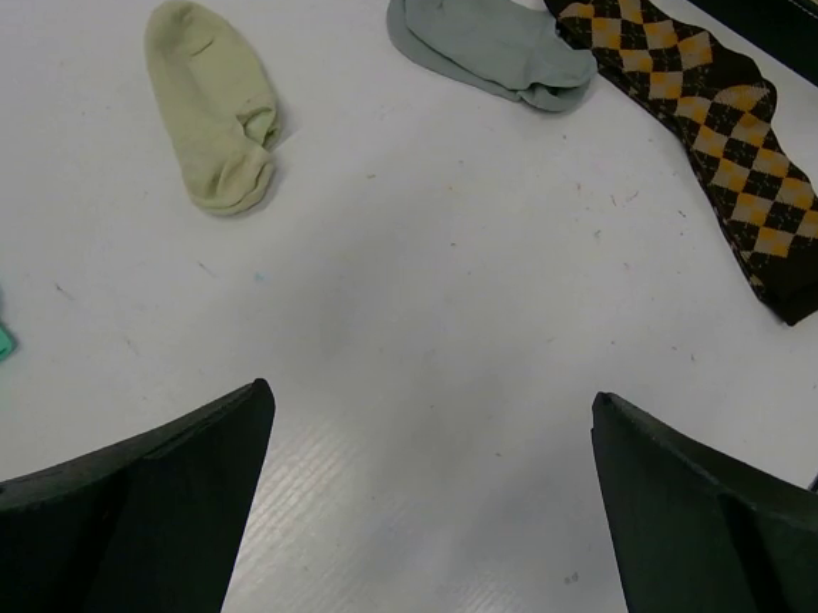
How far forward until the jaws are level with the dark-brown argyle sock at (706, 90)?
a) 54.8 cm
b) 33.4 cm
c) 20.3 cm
b) 33.4 cm
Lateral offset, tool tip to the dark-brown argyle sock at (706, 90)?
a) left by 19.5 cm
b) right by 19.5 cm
b) right by 19.5 cm
